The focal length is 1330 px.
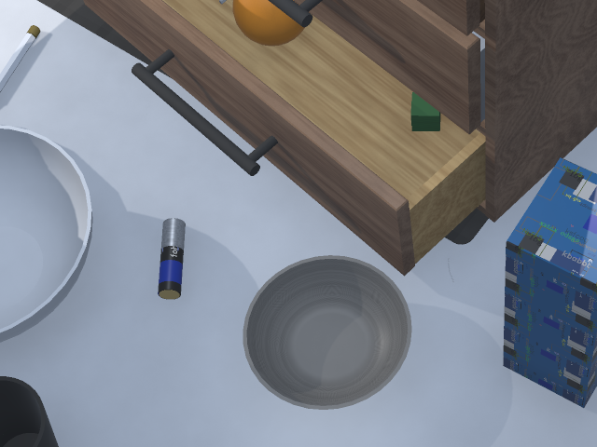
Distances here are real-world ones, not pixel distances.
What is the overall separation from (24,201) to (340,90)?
0.279 meters

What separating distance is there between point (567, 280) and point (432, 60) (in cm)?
18.9

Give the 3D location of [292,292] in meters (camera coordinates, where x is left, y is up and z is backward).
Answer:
(0.005, -0.054, -1.027)

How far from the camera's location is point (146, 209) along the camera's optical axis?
3.605ft

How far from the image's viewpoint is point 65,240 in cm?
107.7

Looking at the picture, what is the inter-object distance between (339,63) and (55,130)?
25.2 cm

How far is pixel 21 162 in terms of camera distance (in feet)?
3.583

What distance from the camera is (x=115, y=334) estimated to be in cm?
104.5

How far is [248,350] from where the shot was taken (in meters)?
0.990

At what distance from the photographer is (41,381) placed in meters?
1.033

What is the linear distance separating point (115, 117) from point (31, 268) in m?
0.158

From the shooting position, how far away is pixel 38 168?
108.8 cm

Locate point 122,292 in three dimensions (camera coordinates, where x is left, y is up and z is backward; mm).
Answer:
(141, -56, -1063)

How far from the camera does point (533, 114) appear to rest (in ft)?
3.180

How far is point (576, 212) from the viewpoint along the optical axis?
82.7 cm

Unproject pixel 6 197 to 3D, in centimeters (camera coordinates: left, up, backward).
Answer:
(24.4, 2.1, -110.6)
